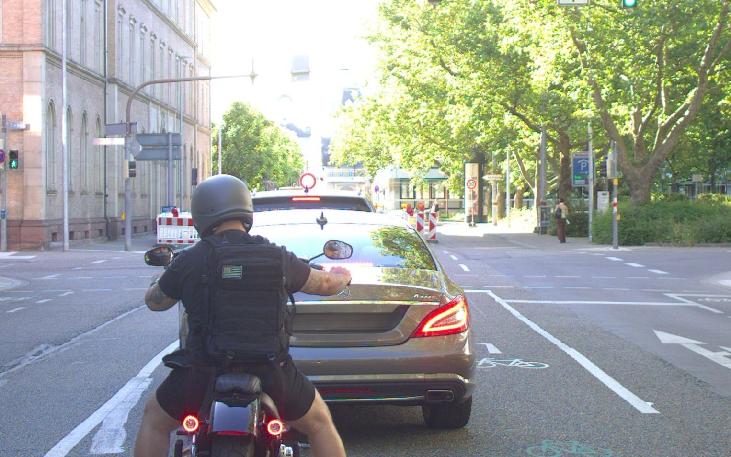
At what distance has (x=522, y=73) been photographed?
69.8 metres

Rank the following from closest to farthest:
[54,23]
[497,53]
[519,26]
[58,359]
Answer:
[58,359] < [54,23] < [519,26] < [497,53]

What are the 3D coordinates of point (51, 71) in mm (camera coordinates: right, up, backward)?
(-9220, 4602, -48258)

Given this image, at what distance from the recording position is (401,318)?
961cm

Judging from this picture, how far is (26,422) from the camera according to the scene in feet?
37.9

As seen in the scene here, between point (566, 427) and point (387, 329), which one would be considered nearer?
point (387, 329)

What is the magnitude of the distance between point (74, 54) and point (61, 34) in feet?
6.18

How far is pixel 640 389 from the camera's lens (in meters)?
13.4

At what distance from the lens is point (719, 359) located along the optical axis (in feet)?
52.8

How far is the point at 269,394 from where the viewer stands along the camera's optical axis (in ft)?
21.7

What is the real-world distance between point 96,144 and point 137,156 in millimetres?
7941

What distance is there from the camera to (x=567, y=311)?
2276 cm

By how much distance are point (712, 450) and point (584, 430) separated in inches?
39.5

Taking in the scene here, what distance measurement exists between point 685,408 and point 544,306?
11508 millimetres

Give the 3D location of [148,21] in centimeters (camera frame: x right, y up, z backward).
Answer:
(-877, 829, -6622)

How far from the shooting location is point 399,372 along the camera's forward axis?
961 centimetres

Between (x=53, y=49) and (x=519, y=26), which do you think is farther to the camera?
(x=519, y=26)

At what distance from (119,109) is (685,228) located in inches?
828

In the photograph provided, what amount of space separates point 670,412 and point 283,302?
5802 millimetres

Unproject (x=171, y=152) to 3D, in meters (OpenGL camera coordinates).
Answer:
(-7.64, 2.98, -64.71)

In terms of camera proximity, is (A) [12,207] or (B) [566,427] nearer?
(B) [566,427]

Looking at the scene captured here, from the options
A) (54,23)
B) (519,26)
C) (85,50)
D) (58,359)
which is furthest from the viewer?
(519,26)

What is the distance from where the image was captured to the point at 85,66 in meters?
53.1
